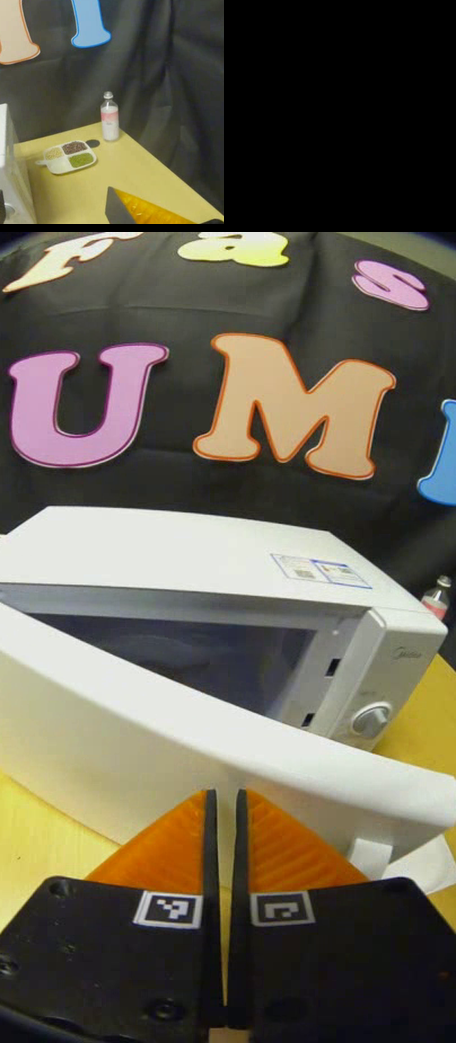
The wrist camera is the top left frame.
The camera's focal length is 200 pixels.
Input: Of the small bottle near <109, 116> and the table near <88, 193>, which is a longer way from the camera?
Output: small bottle
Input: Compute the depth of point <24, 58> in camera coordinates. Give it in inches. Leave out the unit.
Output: 23.3
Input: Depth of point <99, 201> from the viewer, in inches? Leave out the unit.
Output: 17.9
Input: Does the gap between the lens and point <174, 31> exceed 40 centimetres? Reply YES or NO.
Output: YES.
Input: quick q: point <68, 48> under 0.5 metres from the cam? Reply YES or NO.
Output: NO.
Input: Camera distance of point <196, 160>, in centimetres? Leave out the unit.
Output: 93.4
